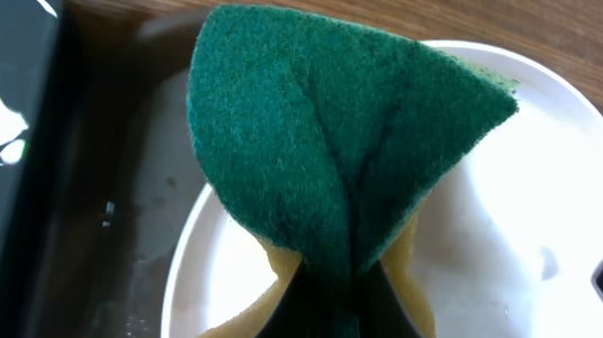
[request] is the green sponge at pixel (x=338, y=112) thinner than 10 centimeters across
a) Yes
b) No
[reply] a
